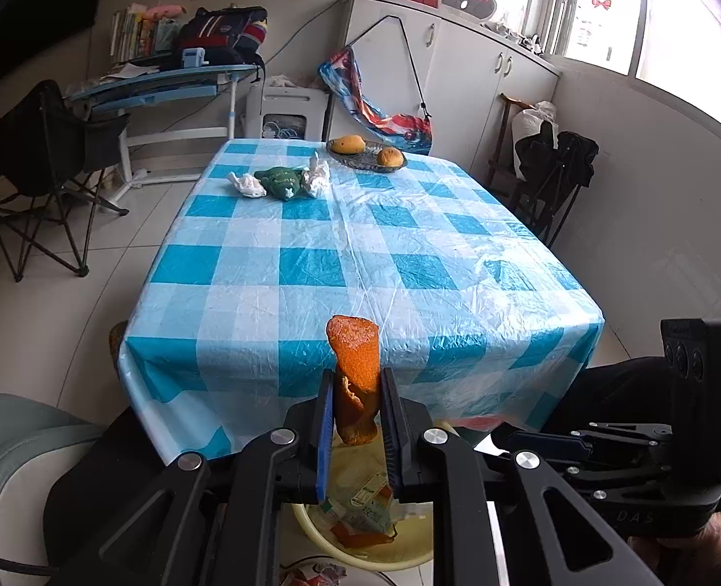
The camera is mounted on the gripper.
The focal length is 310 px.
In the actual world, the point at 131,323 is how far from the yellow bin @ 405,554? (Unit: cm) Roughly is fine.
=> 36
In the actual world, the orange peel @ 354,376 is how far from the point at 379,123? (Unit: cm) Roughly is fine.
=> 134
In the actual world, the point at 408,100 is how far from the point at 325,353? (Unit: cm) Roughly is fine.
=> 137
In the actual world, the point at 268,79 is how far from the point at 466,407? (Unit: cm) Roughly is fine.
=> 139
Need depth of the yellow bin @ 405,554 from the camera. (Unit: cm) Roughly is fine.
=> 25
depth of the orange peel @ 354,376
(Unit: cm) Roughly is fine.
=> 11
